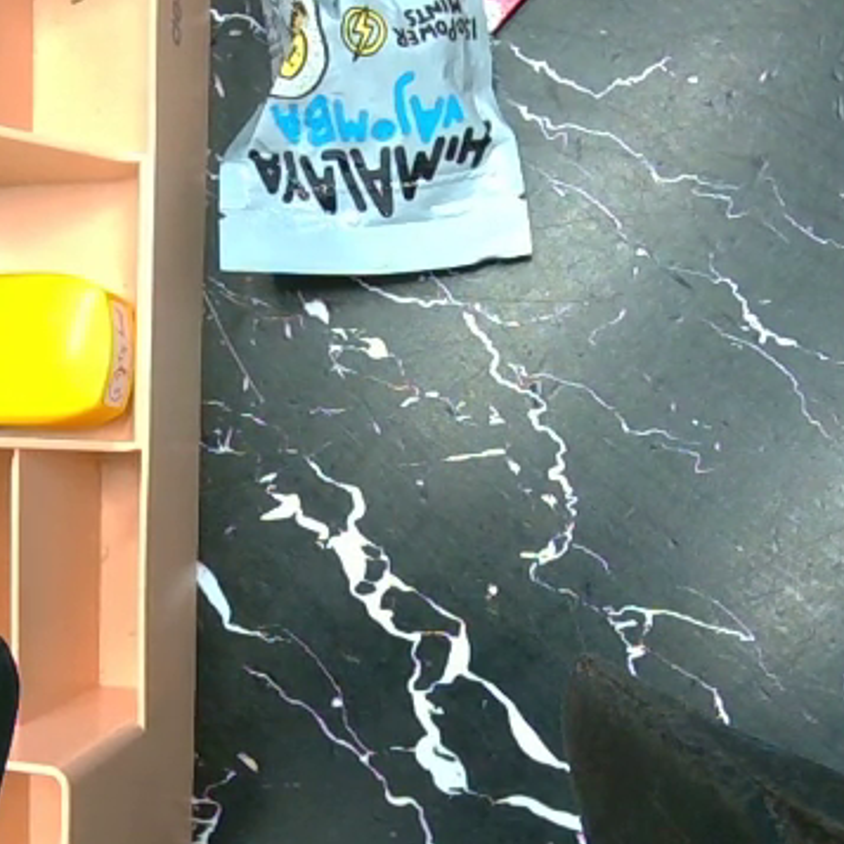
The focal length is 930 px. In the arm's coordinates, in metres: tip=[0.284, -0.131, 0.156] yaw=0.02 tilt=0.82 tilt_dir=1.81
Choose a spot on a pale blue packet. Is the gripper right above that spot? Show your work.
Pale blue packet: pixel (377, 164)
Spot straight below the gripper: (397, 581)
Error right in the picture ~ -0.005 m
Error up in the picture ~ 0.121 m
Picture right, in the arm's axes = (cos(yaw), sin(yaw)) = (cos(0.02), sin(0.02)) = (1.000, 0.020)
Picture up, in the arm's axes = (-sin(yaw), cos(yaw)) = (-0.020, 1.000)
Move = error right * picture right + error up * picture up = -0.005 * (1.000, 0.020) + 0.121 * (-0.020, 1.000) = (-0.007, 0.121) m
Target = tip + move = (0.284, -0.131) + (-0.007, 0.121) = (0.277, -0.010) m
Distance to move = sqrt((-0.007)**2 + 0.121**2) = 0.121 m
Lined up (within 0.02 m)? 0.121 >= 0.02, so no
